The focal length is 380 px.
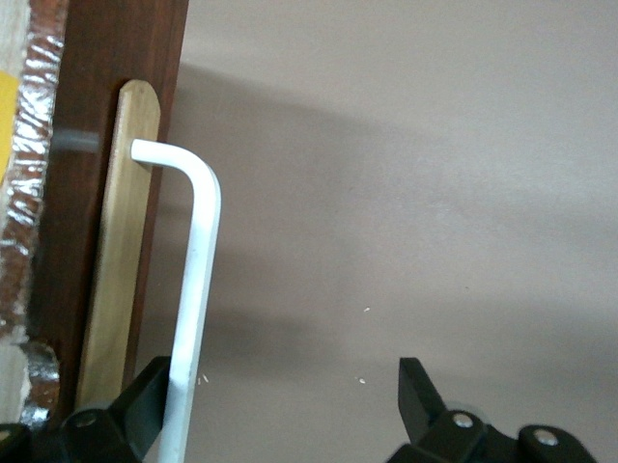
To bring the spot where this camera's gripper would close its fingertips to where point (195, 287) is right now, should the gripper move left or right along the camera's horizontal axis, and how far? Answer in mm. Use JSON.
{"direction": "left", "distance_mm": 29}

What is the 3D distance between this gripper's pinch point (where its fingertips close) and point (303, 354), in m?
0.12

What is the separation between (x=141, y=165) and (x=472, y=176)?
0.23 m

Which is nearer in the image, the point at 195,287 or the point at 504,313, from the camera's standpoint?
the point at 195,287

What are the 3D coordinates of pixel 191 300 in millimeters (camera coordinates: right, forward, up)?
(-41, 126, -22)

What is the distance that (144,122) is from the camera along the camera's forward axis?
0.461 ft

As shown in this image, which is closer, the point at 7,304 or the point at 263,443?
the point at 7,304

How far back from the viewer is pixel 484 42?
10.78 inches

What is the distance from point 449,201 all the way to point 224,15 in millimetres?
215

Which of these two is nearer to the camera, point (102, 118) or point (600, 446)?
point (102, 118)

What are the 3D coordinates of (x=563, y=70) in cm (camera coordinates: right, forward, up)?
(18.6, 27.4, 12.2)

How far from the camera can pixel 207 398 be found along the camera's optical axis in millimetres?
281

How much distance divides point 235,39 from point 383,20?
0.11 m

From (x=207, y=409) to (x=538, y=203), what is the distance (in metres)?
0.29

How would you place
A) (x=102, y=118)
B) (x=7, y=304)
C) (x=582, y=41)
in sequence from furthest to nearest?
(x=582, y=41)
(x=102, y=118)
(x=7, y=304)

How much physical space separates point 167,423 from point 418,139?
23.8 centimetres

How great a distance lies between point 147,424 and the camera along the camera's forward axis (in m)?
0.12

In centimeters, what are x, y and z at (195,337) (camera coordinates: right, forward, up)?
(-4.0, 12.8, -3.5)

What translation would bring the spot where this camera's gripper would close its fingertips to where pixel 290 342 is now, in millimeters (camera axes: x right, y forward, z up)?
(-6, 116, -18)

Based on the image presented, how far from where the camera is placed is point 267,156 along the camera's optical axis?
27.7 cm

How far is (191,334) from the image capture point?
0.13 metres

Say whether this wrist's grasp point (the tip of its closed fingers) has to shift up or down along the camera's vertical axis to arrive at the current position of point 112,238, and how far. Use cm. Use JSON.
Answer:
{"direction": "up", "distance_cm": 6.1}

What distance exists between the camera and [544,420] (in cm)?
27.9

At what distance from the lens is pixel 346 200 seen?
0.28 meters

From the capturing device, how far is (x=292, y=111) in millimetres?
276

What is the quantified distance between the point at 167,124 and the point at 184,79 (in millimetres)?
126

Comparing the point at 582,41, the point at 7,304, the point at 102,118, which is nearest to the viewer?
the point at 7,304
